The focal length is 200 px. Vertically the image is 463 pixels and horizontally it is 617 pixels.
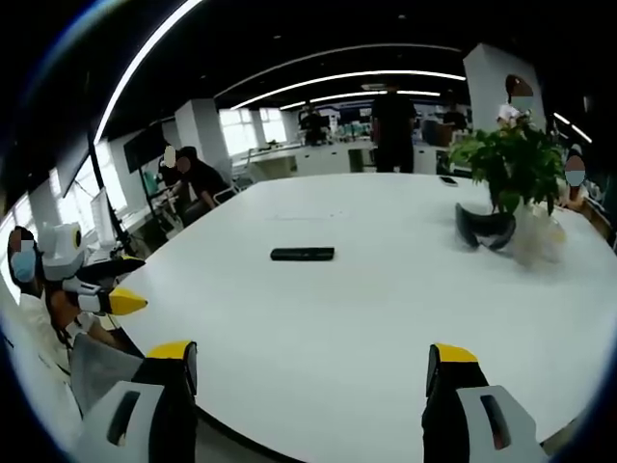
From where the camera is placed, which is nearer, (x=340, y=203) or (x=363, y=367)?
(x=363, y=367)

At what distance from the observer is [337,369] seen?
229mm

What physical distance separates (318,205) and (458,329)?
0.590 meters

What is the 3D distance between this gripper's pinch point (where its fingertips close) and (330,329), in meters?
0.176

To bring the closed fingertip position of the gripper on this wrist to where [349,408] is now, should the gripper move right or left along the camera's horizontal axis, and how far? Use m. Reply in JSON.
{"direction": "right", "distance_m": 0.035}

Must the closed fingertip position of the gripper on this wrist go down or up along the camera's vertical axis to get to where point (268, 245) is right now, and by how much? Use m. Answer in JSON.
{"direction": "up", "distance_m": 0.057}

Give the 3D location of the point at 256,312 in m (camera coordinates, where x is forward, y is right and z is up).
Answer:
(0.341, -0.095, -0.117)

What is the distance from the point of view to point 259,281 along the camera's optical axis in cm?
41.5

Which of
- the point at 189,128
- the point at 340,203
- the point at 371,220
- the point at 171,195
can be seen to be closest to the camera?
the point at 371,220

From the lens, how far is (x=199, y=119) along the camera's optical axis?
8.621 feet

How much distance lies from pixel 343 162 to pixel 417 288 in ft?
7.931

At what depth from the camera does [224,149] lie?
3.234 metres

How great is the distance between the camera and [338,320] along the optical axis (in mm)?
300

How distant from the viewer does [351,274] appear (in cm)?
38.5

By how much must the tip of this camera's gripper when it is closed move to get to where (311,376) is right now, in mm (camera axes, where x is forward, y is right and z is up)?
(98, -9, -114)

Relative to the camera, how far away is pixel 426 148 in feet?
6.406

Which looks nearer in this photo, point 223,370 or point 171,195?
point 223,370

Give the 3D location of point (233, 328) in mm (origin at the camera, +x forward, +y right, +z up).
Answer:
(312, -131, -141)

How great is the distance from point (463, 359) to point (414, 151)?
8.477ft

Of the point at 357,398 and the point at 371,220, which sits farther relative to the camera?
the point at 371,220

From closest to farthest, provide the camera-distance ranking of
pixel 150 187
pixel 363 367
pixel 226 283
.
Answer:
1. pixel 363 367
2. pixel 226 283
3. pixel 150 187

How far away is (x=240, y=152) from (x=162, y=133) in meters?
2.530

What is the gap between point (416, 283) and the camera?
332 mm

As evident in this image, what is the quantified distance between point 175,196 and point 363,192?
2.010m

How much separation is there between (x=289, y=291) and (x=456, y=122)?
3.877 meters

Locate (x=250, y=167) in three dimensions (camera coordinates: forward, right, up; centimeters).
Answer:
(278.4, -89.6, 117.7)

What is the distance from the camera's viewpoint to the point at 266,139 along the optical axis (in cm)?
422.2
